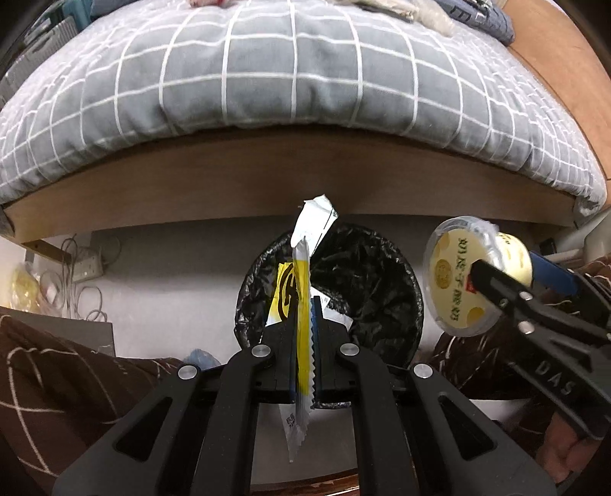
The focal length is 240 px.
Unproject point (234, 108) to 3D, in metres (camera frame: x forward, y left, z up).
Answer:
(0.138, 0.048, 0.099)

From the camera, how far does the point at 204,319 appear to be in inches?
21.12

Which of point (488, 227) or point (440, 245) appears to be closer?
point (488, 227)

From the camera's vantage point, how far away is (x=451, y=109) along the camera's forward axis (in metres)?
0.144

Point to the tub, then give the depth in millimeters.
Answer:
(465, 275), 124 millimeters

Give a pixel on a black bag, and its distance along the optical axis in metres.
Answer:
(366,275), 0.423 metres

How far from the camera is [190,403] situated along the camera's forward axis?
0.050 m

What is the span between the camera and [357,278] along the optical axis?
1.480 feet

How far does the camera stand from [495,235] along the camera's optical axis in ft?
0.362

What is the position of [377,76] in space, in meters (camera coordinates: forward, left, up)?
(0.131, -0.055, 0.127)

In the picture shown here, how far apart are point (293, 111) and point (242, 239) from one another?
19.00 inches

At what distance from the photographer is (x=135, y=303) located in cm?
52.3

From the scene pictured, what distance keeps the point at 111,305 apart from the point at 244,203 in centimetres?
57.1

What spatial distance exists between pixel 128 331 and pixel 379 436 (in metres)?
0.711

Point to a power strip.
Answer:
(80, 267)

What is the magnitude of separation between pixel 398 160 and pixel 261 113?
0.542ft

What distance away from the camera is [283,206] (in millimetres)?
332

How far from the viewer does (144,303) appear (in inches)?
20.75

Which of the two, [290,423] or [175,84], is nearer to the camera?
[290,423]

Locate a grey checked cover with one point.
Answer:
(290, 76)

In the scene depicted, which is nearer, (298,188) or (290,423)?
(290,423)
